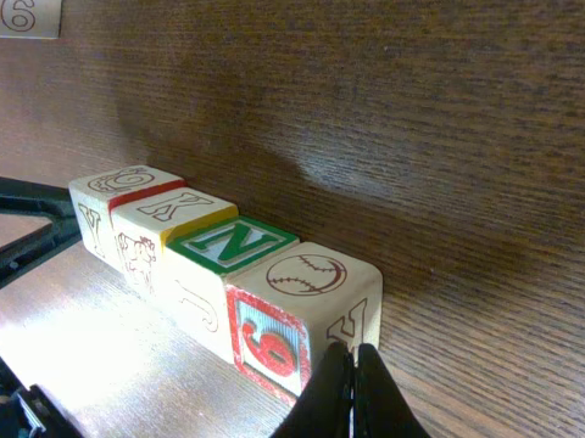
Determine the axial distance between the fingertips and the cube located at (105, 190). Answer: 5.8cm.
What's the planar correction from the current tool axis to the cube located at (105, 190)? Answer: To center the cube located at (105, 190) on the tool axis, the gripper moves 8.7cm left and 2.2cm up.
